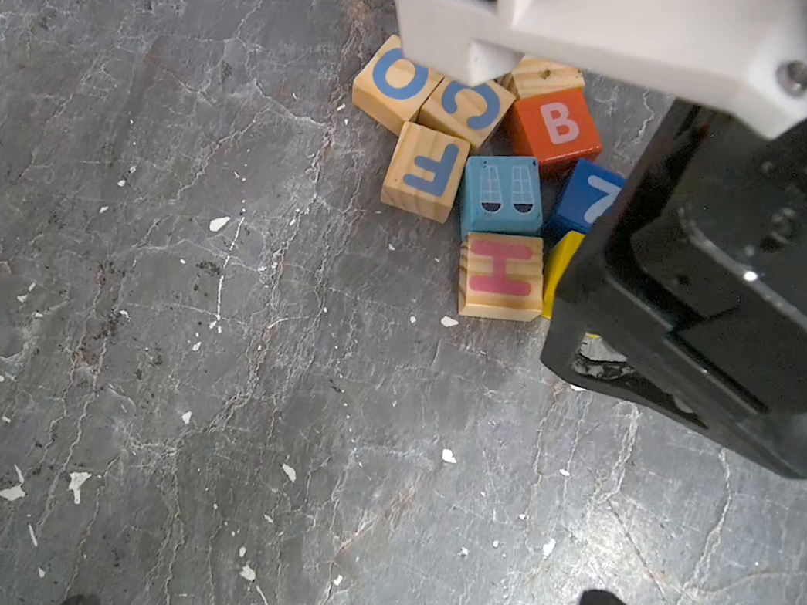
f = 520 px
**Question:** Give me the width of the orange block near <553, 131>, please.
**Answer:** 3.4cm

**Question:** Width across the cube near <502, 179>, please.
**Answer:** 3.1cm

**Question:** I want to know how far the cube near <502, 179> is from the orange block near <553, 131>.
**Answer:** 3.4cm

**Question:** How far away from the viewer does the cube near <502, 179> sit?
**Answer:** 20.8cm

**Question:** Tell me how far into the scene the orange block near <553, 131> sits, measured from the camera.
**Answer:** 21.8cm

